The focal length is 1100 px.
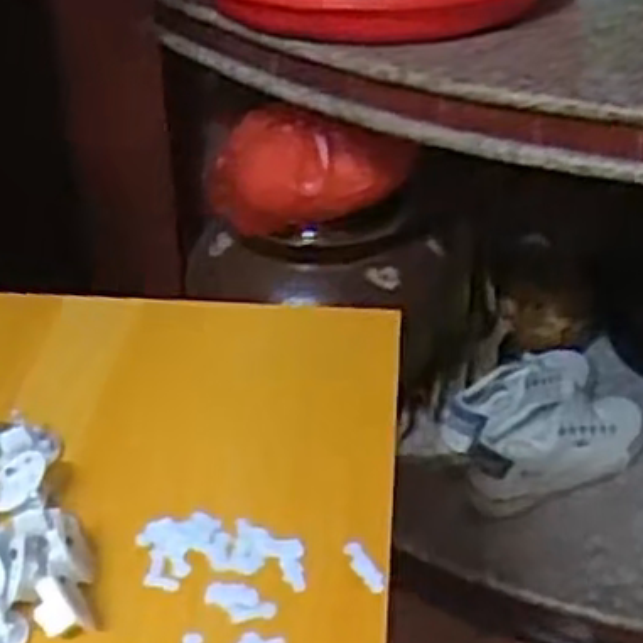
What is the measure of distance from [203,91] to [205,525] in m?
0.714

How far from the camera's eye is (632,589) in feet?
3.734

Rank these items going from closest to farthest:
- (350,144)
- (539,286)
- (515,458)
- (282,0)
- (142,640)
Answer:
(142,640) → (282,0) → (350,144) → (515,458) → (539,286)

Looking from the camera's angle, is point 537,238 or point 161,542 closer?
point 161,542

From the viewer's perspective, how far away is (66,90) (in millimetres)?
1155

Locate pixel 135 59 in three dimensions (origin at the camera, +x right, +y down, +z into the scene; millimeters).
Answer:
(-194, -273, 1126)

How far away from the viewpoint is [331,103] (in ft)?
3.095

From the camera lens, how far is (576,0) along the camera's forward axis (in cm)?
101.0

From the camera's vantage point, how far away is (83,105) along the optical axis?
1.174 meters

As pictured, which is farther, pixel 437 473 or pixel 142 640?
pixel 437 473

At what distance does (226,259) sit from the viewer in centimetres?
123.7

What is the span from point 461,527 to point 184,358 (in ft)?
1.914

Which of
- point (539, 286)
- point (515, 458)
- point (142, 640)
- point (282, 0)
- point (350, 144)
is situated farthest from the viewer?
point (539, 286)

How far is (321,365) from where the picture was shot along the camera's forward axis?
705 mm

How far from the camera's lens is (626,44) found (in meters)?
0.919

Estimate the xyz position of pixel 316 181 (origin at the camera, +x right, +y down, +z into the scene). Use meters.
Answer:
(-0.005, -0.140, 1.090)

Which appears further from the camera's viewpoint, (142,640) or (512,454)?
(512,454)

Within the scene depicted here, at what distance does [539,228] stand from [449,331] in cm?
17.9

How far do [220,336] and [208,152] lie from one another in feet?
1.704

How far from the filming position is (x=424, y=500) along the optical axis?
121.1cm

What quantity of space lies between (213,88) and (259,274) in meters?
0.227

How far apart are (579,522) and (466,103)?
55.2cm

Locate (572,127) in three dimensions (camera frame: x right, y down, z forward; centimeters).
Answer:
(18.9, -14.7, 82.6)
